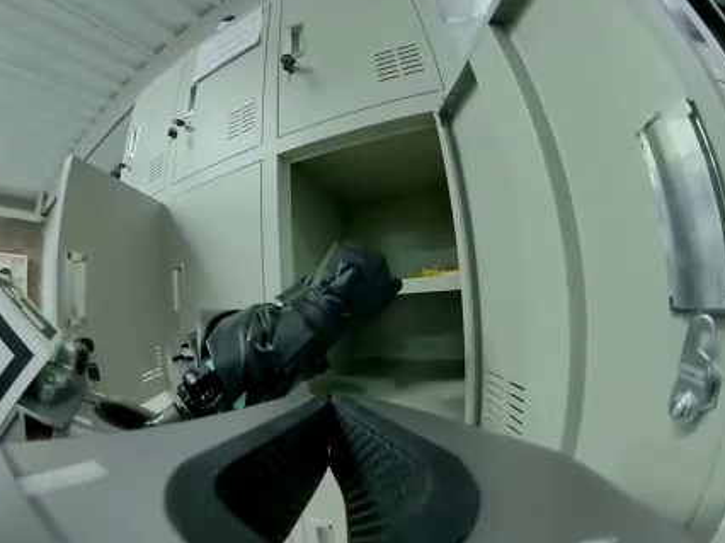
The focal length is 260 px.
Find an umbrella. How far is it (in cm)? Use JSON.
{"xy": [285, 325], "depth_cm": 18.7}
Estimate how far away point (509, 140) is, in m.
0.169
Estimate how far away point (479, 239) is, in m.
0.257
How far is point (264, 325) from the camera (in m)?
0.183
